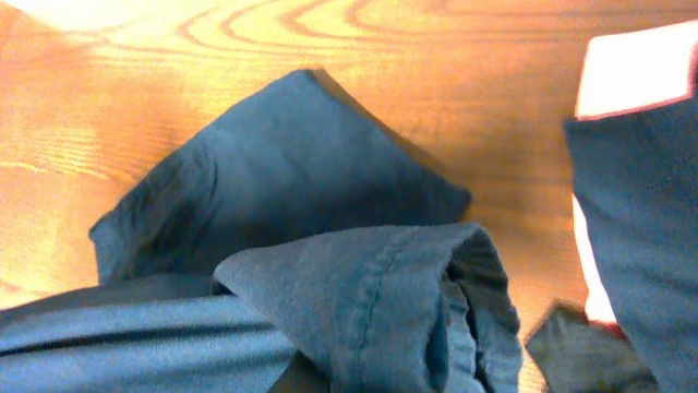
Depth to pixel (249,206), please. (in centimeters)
From the viewpoint of this photo, pixel (249,206) is 43.3 cm away.
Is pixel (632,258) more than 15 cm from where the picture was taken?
yep
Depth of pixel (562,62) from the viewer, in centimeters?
Pixel (562,62) sits 33.8 cm from the camera.
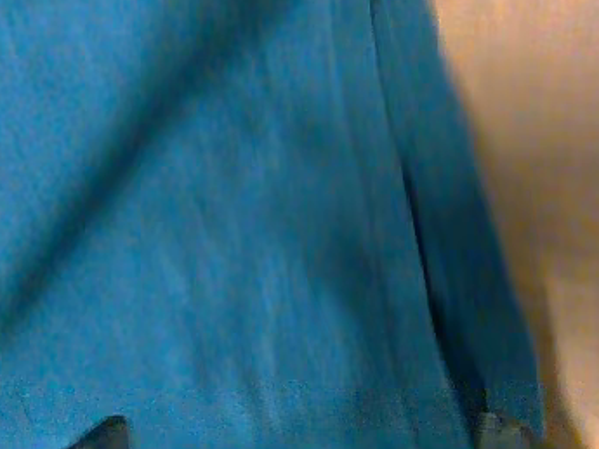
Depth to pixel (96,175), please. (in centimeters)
From the viewpoint of this photo, pixel (96,175) is 19.0 cm away.
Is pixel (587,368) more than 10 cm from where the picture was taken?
yep
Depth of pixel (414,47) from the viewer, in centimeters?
Pixel (414,47) sits 16.3 cm from the camera.
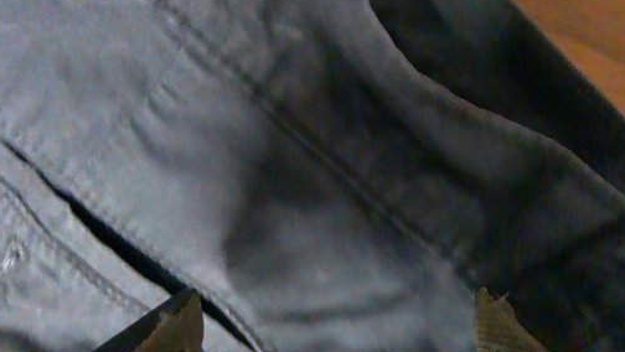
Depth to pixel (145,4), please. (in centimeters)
From the viewpoint of this photo, pixel (145,4) is 12.9 cm away.
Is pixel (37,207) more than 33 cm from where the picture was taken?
nope
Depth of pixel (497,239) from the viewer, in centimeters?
Pixel (497,239) sits 12.5 cm from the camera.
